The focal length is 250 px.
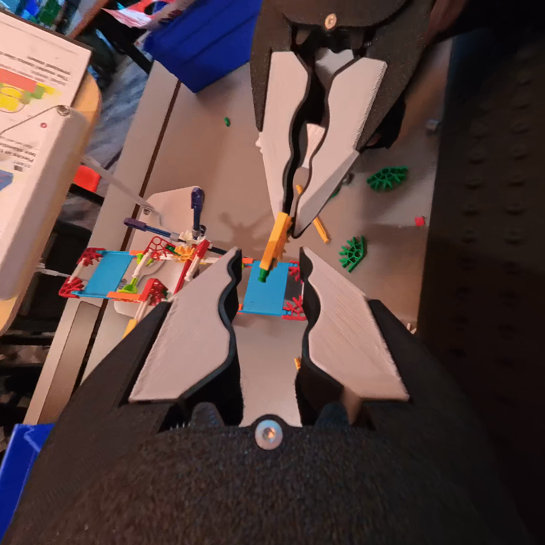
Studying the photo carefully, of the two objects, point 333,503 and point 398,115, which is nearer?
point 333,503

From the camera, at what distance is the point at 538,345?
0.146m

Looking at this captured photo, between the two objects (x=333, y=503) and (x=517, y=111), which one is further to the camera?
(x=517, y=111)

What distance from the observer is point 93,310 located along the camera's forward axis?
1.584ft

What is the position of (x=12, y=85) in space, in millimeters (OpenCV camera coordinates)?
(-281, -202, 272)

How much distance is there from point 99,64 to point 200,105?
4.612m

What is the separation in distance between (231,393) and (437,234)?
19.9 centimetres

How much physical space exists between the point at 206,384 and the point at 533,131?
0.266m

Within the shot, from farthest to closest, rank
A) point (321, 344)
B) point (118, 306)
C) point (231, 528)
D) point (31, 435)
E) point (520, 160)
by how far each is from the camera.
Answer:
1. point (118, 306)
2. point (31, 435)
3. point (520, 160)
4. point (321, 344)
5. point (231, 528)

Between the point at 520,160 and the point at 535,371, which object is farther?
the point at 520,160

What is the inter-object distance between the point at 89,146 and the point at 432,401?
456.2 centimetres

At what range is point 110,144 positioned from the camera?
3.000 metres

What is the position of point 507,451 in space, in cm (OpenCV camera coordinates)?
(13.6, 10.4, 14.0)

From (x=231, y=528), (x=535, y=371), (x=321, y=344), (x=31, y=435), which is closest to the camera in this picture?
(x=231, y=528)

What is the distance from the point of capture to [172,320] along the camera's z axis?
85 millimetres

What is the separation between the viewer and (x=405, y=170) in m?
0.234

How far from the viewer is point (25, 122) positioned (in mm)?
271

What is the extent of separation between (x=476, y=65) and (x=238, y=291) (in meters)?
0.308

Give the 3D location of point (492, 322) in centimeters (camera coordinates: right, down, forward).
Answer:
(14.4, 3.3, 16.0)

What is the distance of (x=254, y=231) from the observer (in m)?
0.319

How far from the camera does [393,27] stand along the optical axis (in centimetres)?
11.9

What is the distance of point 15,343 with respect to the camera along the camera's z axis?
150.6 cm

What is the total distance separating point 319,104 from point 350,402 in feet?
0.571
